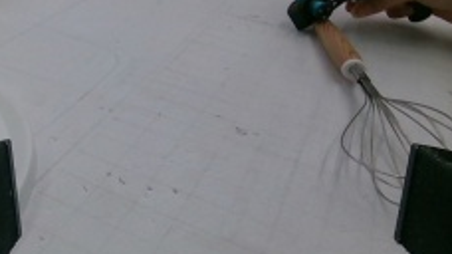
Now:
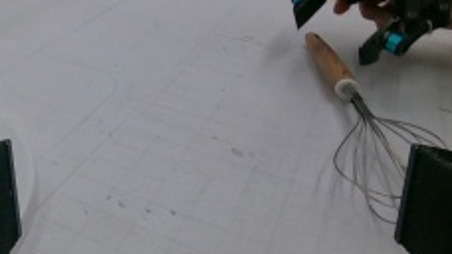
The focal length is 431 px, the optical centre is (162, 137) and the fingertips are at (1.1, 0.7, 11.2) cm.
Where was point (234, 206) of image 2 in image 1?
[238, 185]
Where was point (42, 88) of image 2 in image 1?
[41, 62]
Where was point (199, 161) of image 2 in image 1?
[202, 139]
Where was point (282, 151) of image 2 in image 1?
[287, 131]
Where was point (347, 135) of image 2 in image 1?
[355, 116]
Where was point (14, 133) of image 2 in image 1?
[12, 108]
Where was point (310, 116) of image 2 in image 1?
[316, 96]
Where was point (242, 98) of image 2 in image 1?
[247, 77]
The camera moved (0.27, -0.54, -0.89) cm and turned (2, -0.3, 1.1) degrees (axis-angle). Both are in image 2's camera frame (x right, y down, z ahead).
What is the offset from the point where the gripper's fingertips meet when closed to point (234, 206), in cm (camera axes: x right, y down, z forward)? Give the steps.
Match in image 1: (238, 185)
Lens distortion: small
Without the rotation = (238, 185) rotated by (-2, 0.3, -1.1) degrees = (242, 199)
Shift in x = 242 - 234 = 8 px, too small to triangulate
Depth by eye ≈ 25.2 cm
Right of the camera = (x - centre x) * depth / focal length = (234 - 162) * 25.2 / 431 = 4.2 cm
Down from the camera = (y - centre y) * depth / focal length = (206 - 137) * 25.2 / 431 = 4.0 cm
Offset = (right, down, depth) - fingertips = (4.2, 4.0, 25.2) - (1.1, 0.7, 11.2) = (3.1, 3.3, 14.0) cm
Between the fingers? no
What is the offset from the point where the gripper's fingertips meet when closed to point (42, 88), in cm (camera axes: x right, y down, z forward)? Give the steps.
Match in image 1: (41, 62)
Lens distortion: small
Without the rotation = (41, 62) rotated by (-2, 0.3, -1.1) degrees = (43, 80)
Shift in y = 80 - 88 = -8 px, too small to triangulate
Depth by eye ≈ 35.2 cm
Right of the camera = (x - centre x) * depth / focal length = (42 - 162) * 35.2 / 431 = -9.8 cm
Down from the camera = (y - centre y) * depth / focal length = (88 - 137) * 35.2 / 431 = -4.0 cm
Offset = (right, down, depth) - fingertips = (-9.8, -4.0, 35.2) - (1.1, 0.7, 11.2) = (-10.9, -4.7, 24.0) cm
Between the fingers? no
